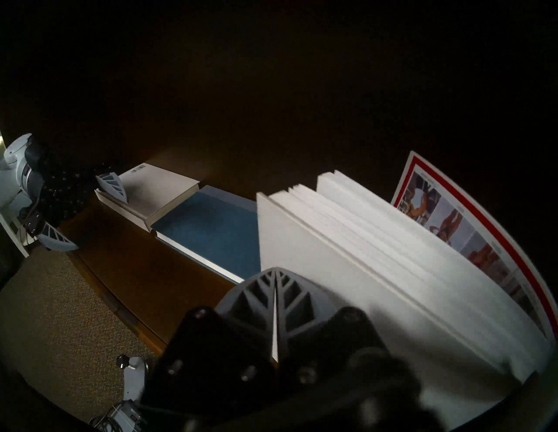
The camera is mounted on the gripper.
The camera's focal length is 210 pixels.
A straight line from point (265, 154) to the barcode at (138, 168) would be 0.41 m long.
The distance from point (73, 161) to point (162, 275) is 0.46 m.
Measured in 3D, the distance from point (186, 117) to point (245, 200) is 0.20 m.
The straight-line distance between point (170, 207) and point (197, 263) is 0.16 m.
From the lens, the barcode at (138, 168) is about 0.55 m away.
In camera coordinates, point (73, 161) has a depth of 0.49 m.
